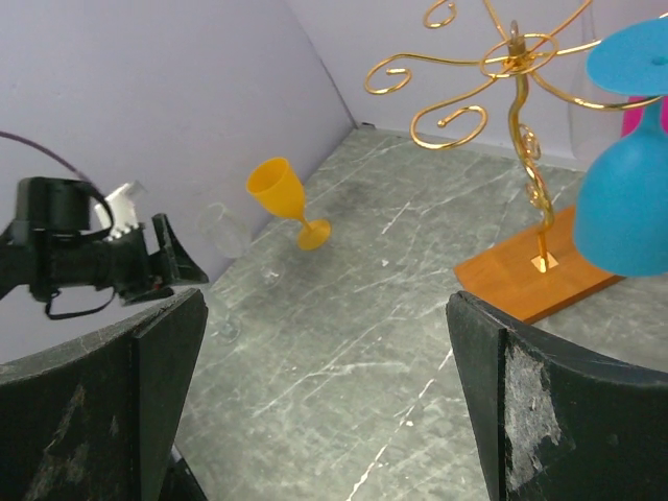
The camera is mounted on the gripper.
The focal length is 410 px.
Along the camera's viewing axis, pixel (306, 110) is 90.4 centimeters out.
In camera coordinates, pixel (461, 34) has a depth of 60.6 centimeters.
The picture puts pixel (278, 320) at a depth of 71.1 centimeters.
